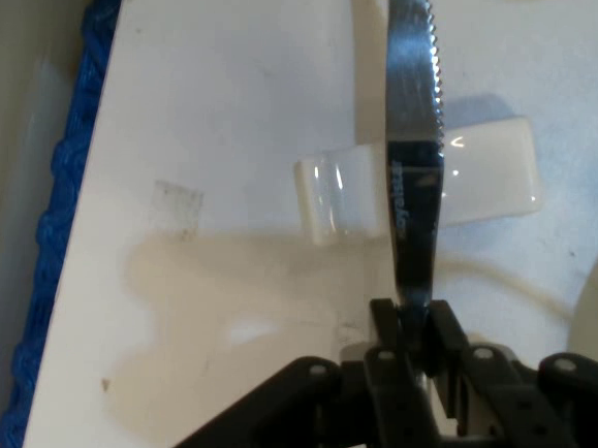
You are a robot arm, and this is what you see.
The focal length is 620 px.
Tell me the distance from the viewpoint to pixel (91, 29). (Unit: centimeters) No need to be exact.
45 cm

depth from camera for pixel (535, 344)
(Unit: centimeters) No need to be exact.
21 cm

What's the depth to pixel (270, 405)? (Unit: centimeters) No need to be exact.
12 cm

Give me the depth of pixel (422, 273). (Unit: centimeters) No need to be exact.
17 cm

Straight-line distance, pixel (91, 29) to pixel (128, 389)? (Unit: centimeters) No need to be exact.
31 cm

